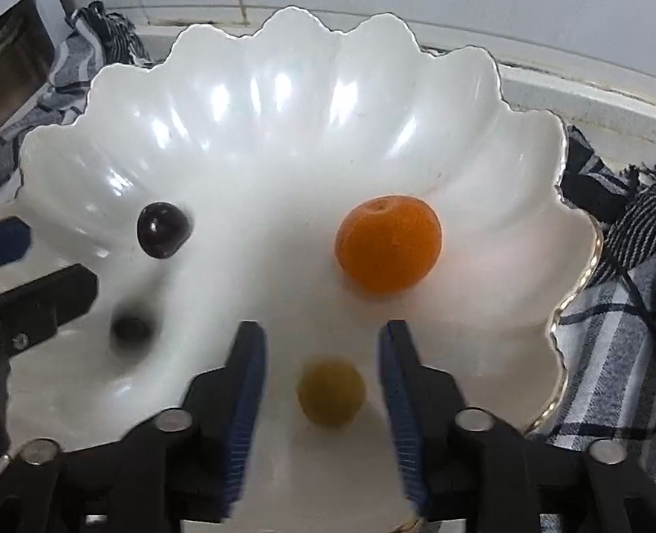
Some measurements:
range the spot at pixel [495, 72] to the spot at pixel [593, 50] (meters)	0.076
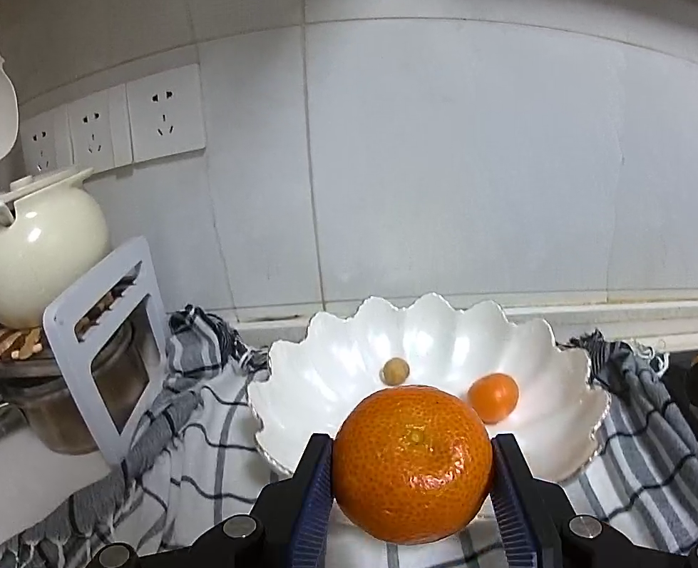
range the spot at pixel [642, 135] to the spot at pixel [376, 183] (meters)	0.303
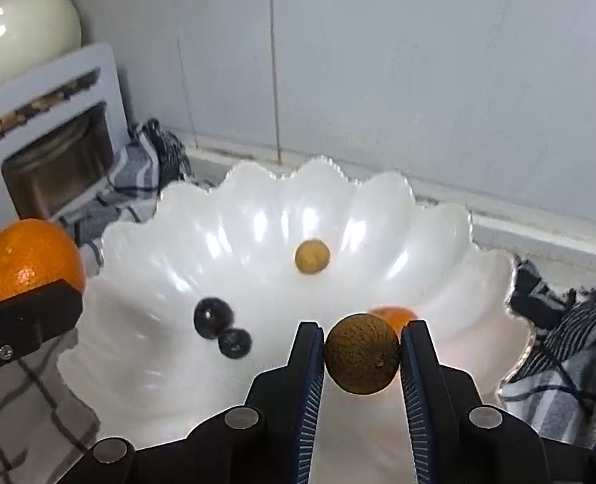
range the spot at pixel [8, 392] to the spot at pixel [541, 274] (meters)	0.438
